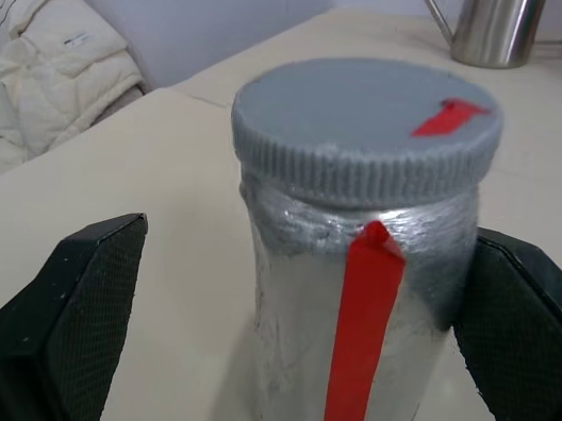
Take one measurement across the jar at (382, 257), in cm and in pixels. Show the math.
Physical size ~ 4.0 cm
Edge pixels: (255, 257), (470, 257)
Apparent size = 470 - 255 = 215 px
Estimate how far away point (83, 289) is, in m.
0.066
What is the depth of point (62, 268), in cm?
6.8
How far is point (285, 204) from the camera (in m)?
0.069
